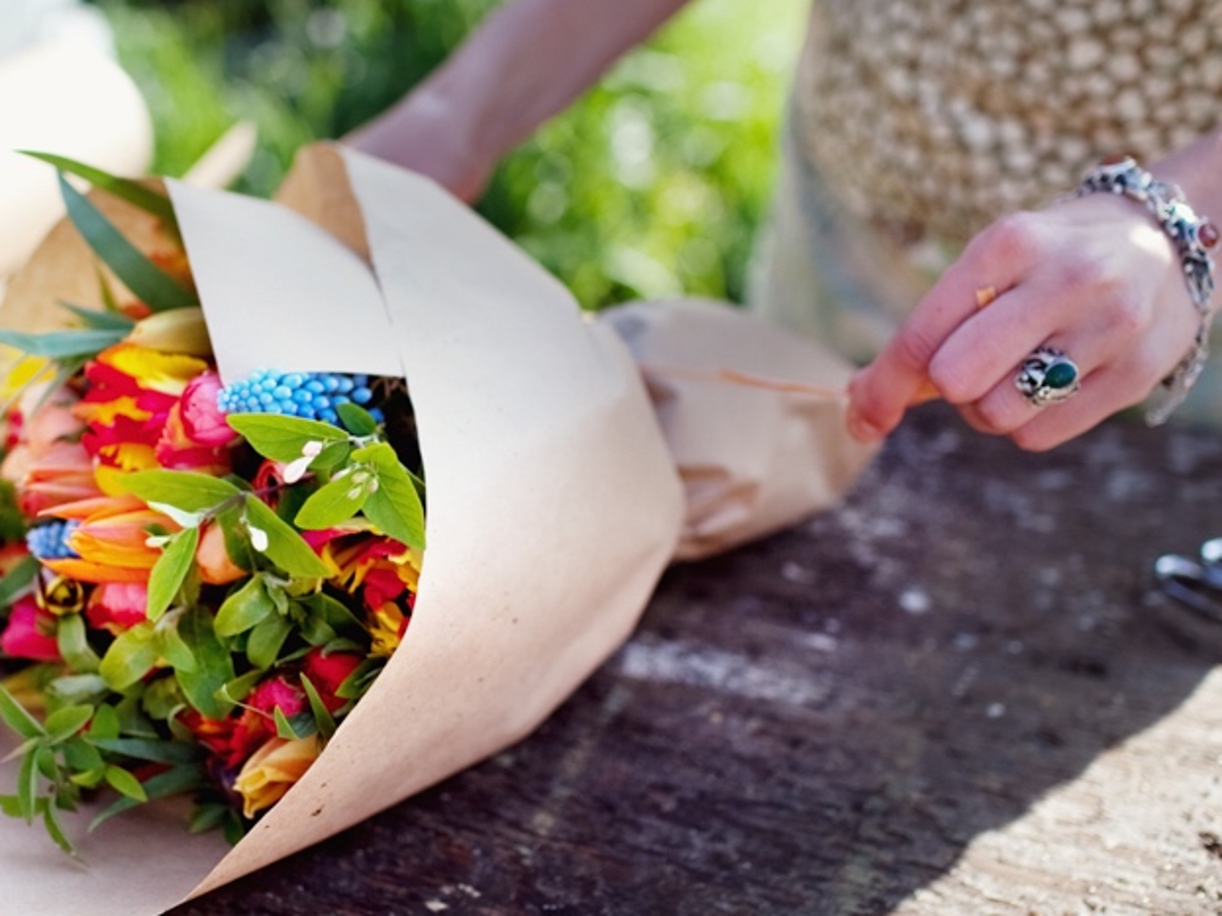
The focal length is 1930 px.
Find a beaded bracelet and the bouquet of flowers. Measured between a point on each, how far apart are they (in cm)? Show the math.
Beaded bracelet: at (1191, 263), depth ≈ 51.8 cm
Bouquet of flowers: at (252, 558), depth ≈ 49.4 cm
Gap across the image ≈ 26.2 cm
Depth gap = 51.8 − 49.4 = 2.4 cm
Total distance = √(gap across the image² + depth gap²) = √(26.2² + 2.4²) = 26.3 cm
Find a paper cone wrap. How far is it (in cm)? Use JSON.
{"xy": [458, 667], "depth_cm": 49.8}
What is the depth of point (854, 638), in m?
0.597
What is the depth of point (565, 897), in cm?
51.0
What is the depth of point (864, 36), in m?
0.723
